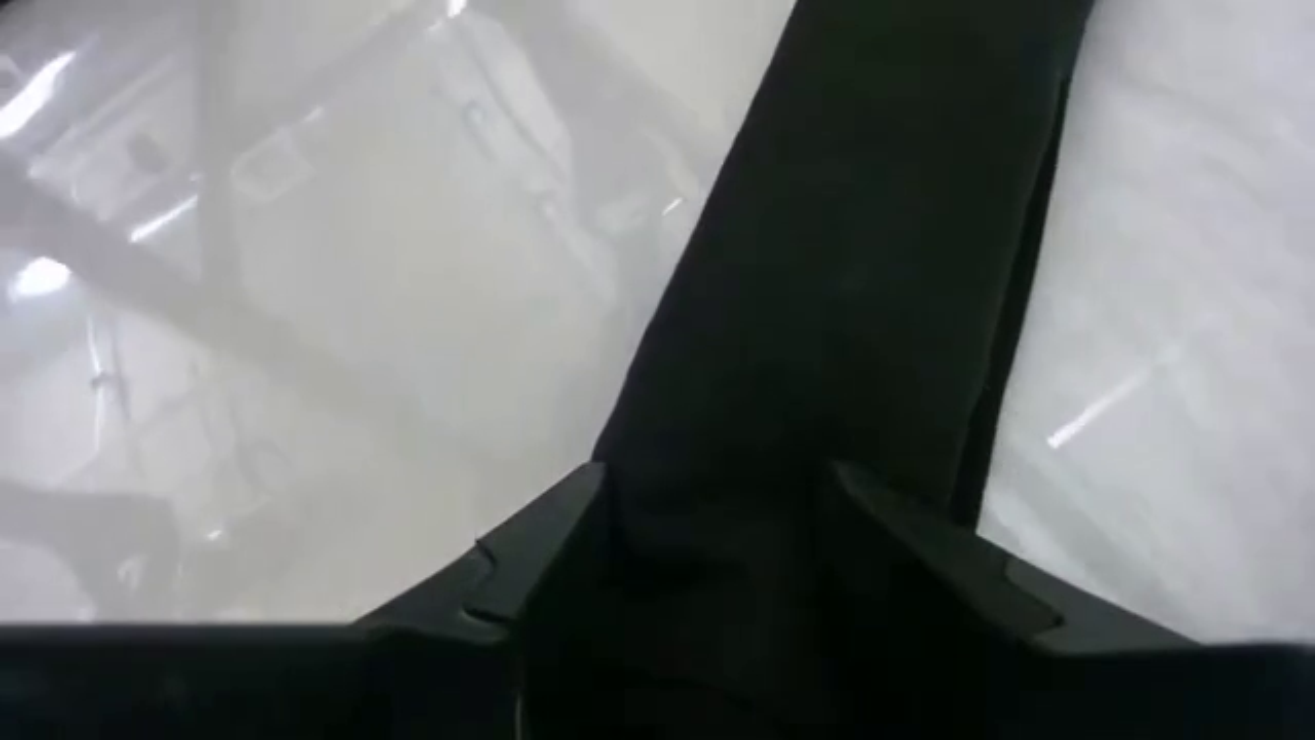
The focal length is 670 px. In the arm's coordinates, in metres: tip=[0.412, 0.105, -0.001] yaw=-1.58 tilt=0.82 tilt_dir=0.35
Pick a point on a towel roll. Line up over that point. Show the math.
Towel roll: at (709, 442)
Going straight down, the gripper lands at: (736, 498)
Error right in the image ≈ -0.005 m
Error up in the image ≈ 0.011 m
Image right, in the arm's axes = (cos(yaw), sin(yaw)) = (cos(-1.58), sin(-1.58)) = (-0.009, -1.000)
Image up, in the arm's axes = (-sin(yaw), cos(yaw)) = (1.000, -0.009)
Move = error right · image right + error up · image up = -0.005 · (-0.009, -1.000) + 0.011 · (1.000, -0.009) = (0.011, 0.005) m
Goal = tip + move = (0.412, 0.105) + (0.011, 0.005) = (0.423, 0.110) m
Distance to move = √(0.011² + 0.005²) = 0.012 m
Already lined up (within 0.02 m)? 0.012 < 0.02, so yes
